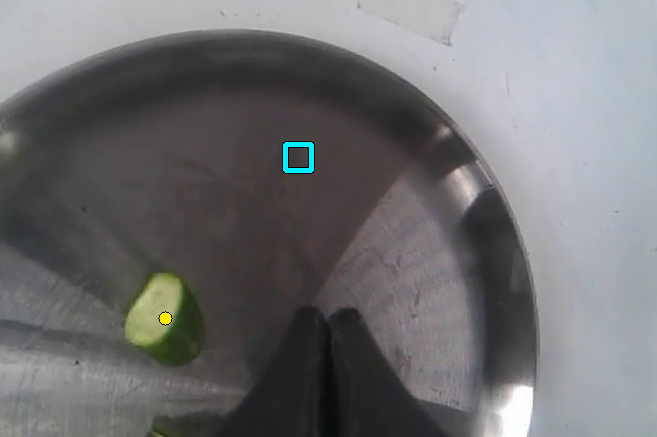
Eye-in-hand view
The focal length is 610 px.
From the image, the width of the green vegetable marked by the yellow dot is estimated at 0.027 m.
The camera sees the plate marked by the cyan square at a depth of 0.228 m.
